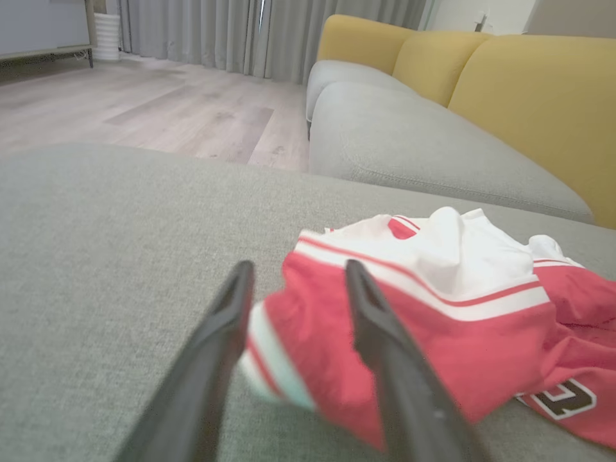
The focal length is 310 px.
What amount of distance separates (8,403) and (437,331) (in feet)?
0.65

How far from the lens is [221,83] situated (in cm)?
270.3

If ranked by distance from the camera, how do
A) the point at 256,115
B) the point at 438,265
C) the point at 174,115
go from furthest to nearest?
the point at 256,115 > the point at 174,115 > the point at 438,265

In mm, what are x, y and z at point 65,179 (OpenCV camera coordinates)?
(-226, -48, 281)

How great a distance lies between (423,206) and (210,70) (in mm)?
3480

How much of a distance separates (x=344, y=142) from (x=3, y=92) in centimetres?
196.1

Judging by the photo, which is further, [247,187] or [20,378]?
[247,187]

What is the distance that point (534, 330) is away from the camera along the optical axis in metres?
0.17

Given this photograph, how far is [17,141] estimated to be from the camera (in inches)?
44.58

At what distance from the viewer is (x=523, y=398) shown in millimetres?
163

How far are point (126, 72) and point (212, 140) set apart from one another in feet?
5.28

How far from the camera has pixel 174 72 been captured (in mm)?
2748

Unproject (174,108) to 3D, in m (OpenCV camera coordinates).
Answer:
(-0.783, -0.716, 1.828)

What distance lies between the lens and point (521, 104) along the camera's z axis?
100.5 cm

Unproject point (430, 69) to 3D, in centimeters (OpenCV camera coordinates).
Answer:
(67.3, -88.6, 176.3)

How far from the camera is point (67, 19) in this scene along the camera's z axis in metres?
2.03

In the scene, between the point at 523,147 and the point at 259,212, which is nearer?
the point at 259,212

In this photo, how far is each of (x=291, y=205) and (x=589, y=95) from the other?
0.90m

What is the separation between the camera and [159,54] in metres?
3.29

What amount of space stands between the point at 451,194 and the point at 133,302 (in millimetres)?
553

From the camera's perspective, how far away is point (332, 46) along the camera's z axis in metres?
2.47

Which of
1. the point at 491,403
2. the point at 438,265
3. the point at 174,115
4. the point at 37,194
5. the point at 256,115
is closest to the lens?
the point at 491,403

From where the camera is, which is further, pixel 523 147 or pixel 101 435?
pixel 523 147
